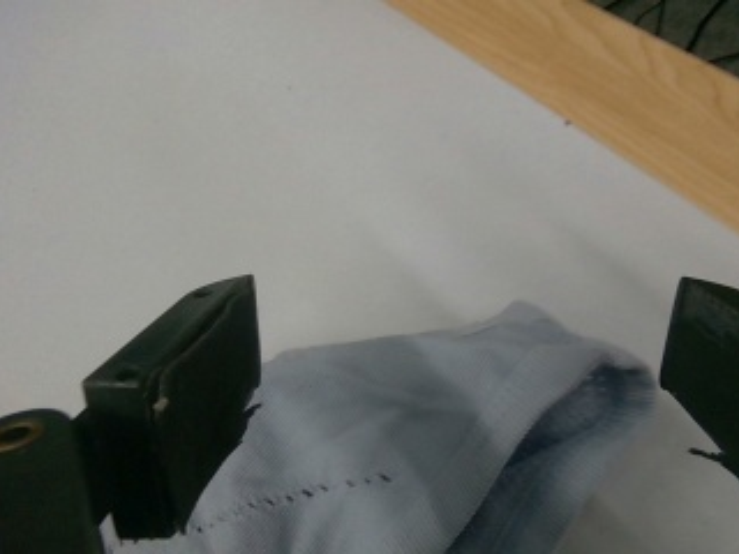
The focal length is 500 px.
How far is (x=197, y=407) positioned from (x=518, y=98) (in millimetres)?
231

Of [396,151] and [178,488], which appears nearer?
[178,488]

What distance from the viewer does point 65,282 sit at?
253 mm

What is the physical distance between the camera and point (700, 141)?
0.785 feet

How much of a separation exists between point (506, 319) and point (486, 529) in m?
0.08

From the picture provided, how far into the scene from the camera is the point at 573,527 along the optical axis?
159 mm

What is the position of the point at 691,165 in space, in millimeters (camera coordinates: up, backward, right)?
(55, -234, 159)

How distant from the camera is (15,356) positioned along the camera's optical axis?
0.24 meters

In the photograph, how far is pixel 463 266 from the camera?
8.38 inches

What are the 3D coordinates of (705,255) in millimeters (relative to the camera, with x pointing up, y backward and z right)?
(9, -193, 137)

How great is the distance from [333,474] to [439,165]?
14.9 cm

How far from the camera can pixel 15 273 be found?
26.2cm

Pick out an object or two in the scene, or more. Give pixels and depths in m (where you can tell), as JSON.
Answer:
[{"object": "wooden strip", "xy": [670, 105], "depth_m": 0.253}, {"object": "cloth", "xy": [430, 439]}]

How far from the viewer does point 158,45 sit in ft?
1.09

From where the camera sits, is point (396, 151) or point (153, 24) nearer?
point (396, 151)

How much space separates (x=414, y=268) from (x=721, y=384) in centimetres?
14.7

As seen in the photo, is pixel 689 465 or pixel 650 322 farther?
pixel 650 322

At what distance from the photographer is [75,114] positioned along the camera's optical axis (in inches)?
12.38
